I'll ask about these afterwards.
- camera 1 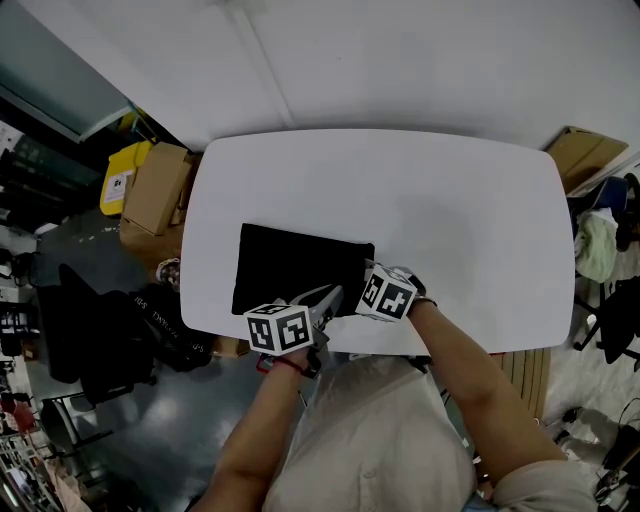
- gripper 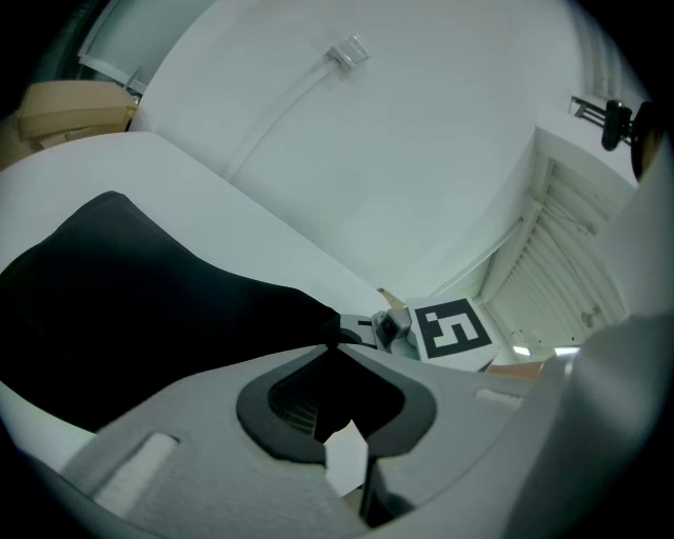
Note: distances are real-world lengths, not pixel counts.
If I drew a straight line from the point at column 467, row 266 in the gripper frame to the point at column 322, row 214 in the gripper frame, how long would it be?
170.7 cm.

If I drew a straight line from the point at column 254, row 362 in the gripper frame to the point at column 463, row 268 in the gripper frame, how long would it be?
195.3 cm.

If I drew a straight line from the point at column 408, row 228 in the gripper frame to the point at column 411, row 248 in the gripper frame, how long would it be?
17.3 cm.

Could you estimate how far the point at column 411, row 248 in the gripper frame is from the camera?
89.1 cm.

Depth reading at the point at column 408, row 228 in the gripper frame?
76.4 cm.

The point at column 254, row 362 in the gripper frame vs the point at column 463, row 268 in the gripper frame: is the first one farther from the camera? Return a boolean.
False

